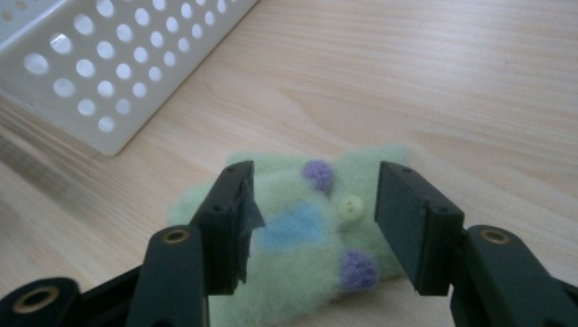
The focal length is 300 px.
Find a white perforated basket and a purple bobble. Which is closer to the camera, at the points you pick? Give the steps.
White perforated basket: at (98, 56), depth ~ 15.8 cm
Purple bobble: at (318, 173), depth ~ 13.1 cm
Compare the depths: 13.1 < 15.8
Closer: purple bobble
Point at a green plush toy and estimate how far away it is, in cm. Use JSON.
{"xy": [322, 255], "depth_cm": 11.1}
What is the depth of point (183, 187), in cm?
16.9
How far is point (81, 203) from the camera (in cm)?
18.0
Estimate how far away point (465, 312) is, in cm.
6.2
